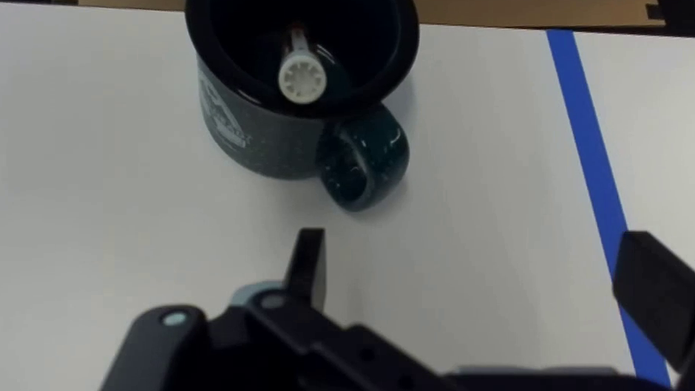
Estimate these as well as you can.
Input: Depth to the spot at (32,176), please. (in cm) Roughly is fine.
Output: Somewhere near 28 cm.
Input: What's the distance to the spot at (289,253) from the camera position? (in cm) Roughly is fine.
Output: Around 30 cm.
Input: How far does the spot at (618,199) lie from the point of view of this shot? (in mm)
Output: It's roughly 362 mm from the lens.
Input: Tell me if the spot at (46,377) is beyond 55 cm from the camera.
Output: nope
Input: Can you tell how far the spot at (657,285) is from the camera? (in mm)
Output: It's about 134 mm away.
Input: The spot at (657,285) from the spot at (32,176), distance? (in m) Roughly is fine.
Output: Around 0.28 m.
